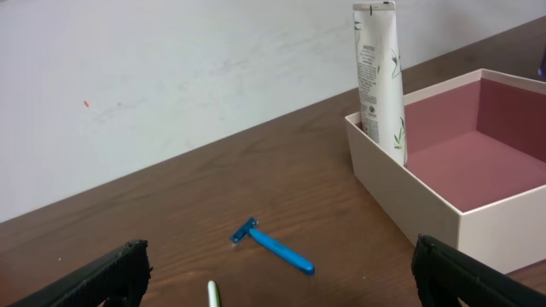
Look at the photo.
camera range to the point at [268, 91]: 60.3 cm
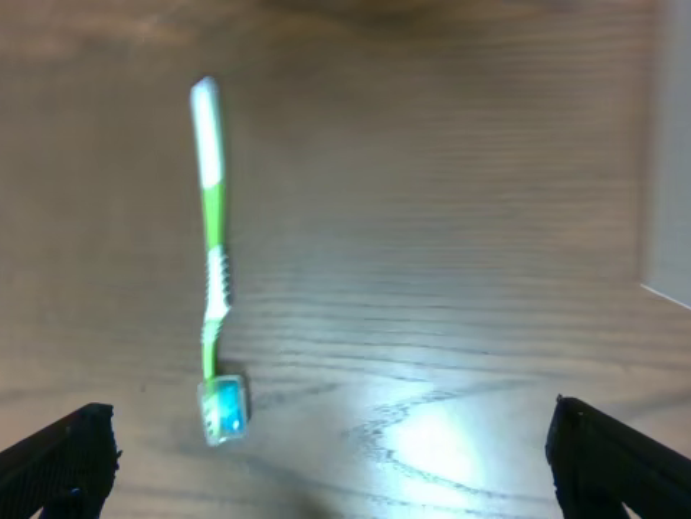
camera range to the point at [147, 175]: 23.8 cm
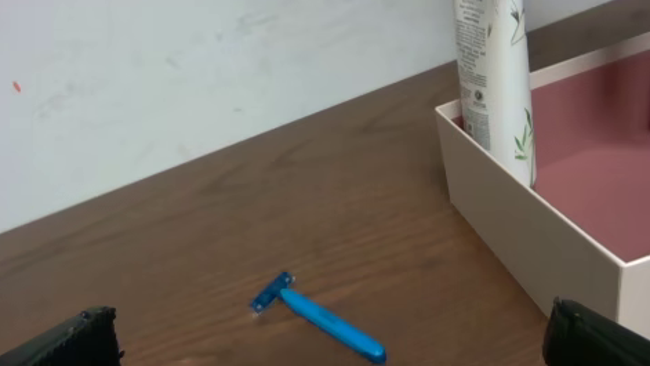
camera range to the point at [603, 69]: 36.0 cm
